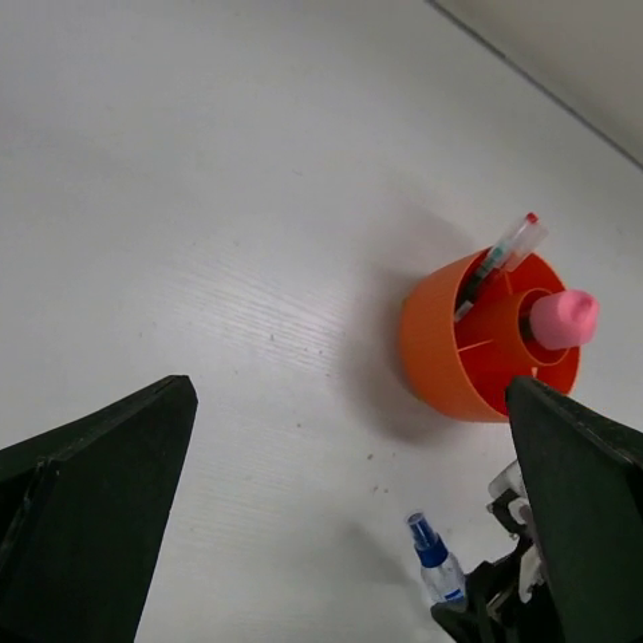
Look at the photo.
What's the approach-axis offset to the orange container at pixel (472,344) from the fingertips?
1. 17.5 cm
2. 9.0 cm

1

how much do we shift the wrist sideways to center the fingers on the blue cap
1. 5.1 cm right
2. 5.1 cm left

1

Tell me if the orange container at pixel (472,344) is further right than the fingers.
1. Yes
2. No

1

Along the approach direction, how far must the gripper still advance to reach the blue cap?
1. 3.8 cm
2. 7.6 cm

1

